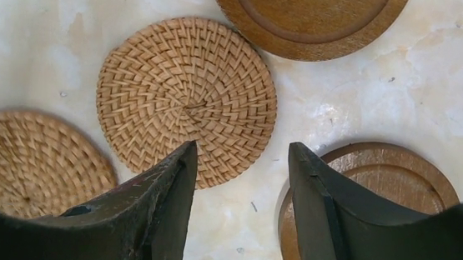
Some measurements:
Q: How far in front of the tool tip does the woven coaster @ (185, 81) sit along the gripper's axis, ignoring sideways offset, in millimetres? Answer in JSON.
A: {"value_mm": 42}
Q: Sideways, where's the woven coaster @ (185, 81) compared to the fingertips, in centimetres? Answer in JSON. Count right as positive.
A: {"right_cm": -3.2}
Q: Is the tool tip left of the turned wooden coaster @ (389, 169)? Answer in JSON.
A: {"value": true}
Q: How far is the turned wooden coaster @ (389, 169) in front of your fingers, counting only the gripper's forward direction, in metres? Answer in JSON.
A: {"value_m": 0.009}
